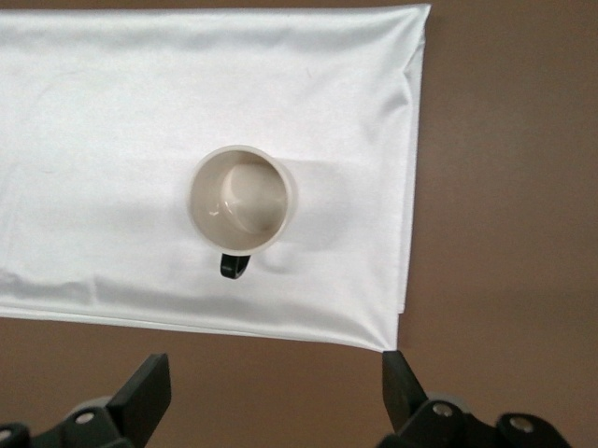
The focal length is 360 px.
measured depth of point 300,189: 39 cm.
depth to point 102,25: 39 cm.
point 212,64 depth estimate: 38 cm.
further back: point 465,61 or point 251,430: Point 251,430.
